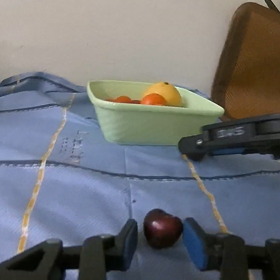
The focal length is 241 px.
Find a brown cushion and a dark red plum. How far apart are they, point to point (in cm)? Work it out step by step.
Brown cushion: at (266, 64), depth ≈ 47.9 cm
Dark red plum: at (162, 232), depth ≈ 14.7 cm
Gap in the image plane ≈ 36.9 cm
Depth gap = 47.9 − 14.7 = 33.2 cm
Total distance = √(gap in the image plane² + depth gap²) = √(36.9² + 33.2²) = 49.6 cm
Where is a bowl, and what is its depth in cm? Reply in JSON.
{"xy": [157, 128], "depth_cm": 27.2}
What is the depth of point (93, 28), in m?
0.37
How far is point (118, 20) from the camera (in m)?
0.37
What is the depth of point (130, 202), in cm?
19.5
